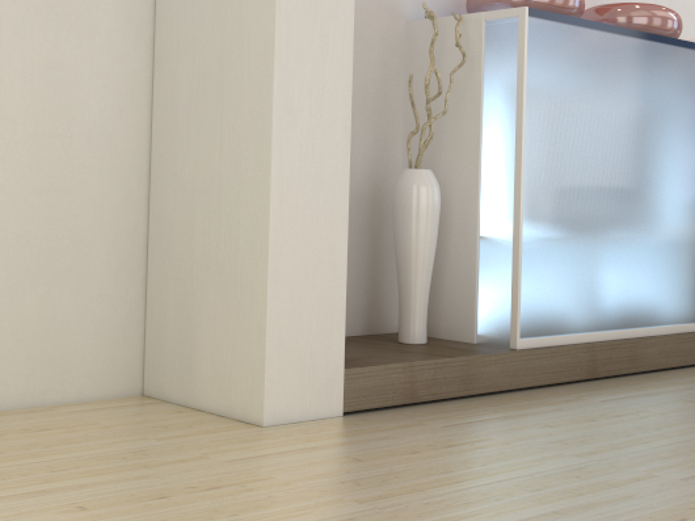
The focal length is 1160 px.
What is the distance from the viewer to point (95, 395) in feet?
13.9

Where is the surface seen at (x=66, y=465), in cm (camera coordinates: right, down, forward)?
(-77, 56, 323)

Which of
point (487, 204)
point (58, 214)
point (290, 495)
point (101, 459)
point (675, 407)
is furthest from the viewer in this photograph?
point (487, 204)

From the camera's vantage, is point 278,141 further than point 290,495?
Yes

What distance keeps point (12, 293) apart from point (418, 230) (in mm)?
1653

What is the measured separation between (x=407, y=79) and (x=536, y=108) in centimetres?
68

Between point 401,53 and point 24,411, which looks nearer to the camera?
point 24,411

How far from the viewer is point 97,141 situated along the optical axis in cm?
417

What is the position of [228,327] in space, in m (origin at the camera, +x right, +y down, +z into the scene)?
(-0.40, 0.23, 3.97)

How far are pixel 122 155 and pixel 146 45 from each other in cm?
42

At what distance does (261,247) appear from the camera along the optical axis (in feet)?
12.6

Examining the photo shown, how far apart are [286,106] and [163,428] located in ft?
3.66

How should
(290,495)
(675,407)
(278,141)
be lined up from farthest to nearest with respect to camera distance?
(675,407)
(278,141)
(290,495)

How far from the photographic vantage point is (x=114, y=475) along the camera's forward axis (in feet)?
10.3

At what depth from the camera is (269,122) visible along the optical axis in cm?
380

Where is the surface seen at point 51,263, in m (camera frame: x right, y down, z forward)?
(-1.04, 0.01, 4.08)

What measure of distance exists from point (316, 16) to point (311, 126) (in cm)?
37

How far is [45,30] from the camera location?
13.1 feet

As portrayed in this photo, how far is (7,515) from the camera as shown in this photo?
272 centimetres

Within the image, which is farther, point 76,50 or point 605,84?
point 605,84

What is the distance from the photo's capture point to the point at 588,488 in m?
3.15

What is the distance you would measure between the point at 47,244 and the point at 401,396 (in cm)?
138

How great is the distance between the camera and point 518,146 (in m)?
4.72
